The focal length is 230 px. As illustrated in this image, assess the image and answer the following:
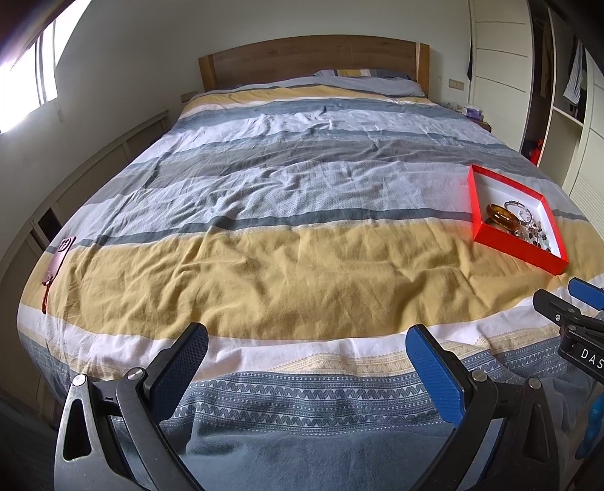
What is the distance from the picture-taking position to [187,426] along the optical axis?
0.441ft

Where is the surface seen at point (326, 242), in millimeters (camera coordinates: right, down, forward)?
(25, -19, 295)

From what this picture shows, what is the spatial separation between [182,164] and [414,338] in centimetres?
67.4

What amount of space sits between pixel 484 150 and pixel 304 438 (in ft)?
2.898

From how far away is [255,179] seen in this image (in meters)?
0.431

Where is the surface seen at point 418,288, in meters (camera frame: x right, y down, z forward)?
(0.123, 0.034, 0.236)

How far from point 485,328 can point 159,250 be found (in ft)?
1.453

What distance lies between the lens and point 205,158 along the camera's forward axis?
0.552 m

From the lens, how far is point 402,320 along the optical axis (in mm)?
216

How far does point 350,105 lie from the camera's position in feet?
3.051

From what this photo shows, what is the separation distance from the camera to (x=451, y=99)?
145.2 cm

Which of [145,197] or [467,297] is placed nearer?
[467,297]

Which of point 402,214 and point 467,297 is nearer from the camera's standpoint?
point 467,297

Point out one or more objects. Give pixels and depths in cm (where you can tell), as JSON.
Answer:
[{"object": "amber bangle", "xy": [502, 216]}, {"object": "striped quilt", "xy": [287, 196], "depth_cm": 37.8}, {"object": "window", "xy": [26, 79]}, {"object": "strap", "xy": [60, 253]}]

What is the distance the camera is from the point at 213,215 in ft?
1.182

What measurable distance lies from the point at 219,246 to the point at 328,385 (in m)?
0.233

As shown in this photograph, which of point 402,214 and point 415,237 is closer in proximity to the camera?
point 415,237

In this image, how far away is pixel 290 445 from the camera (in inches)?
4.89
